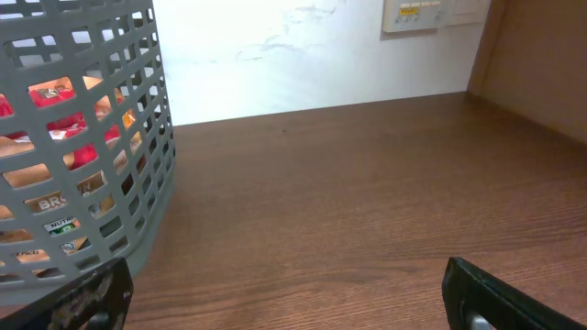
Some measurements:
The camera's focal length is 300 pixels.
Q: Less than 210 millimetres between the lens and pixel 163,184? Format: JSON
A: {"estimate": false}
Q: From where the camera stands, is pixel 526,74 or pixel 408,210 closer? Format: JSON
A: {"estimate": "pixel 408,210"}
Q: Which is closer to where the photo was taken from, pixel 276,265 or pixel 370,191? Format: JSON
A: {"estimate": "pixel 276,265"}
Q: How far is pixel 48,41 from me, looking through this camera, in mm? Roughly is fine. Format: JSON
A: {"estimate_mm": 371}
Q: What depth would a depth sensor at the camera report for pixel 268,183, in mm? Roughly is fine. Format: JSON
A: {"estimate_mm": 414}
